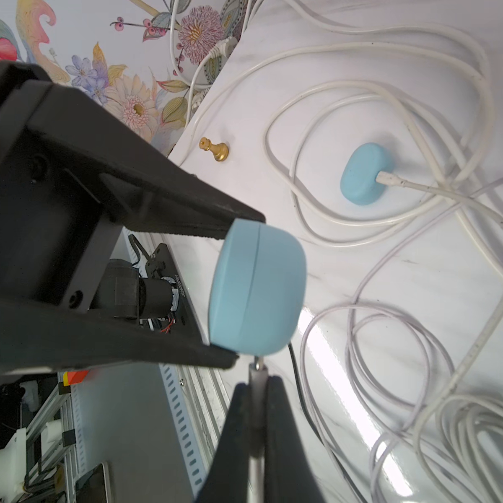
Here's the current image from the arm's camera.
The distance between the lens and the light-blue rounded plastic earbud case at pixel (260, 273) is 0.07 m.
